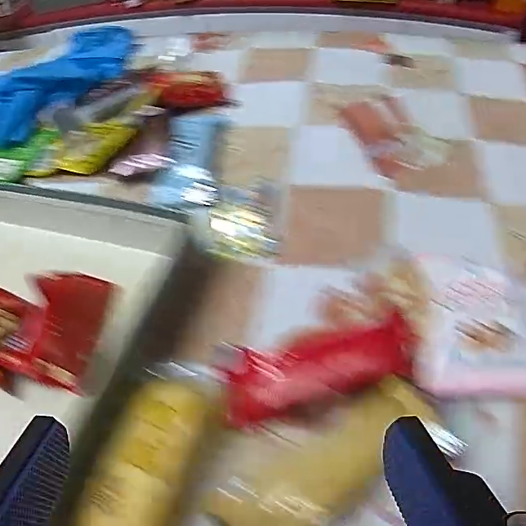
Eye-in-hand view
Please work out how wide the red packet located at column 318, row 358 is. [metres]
Around 0.032 m
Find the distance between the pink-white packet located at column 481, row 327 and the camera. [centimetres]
Around 20.2 cm
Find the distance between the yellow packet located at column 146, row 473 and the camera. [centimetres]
Around 18.4 cm
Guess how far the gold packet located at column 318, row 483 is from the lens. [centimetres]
Around 17.6 cm
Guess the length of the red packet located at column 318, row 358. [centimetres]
Around 8.8 cm
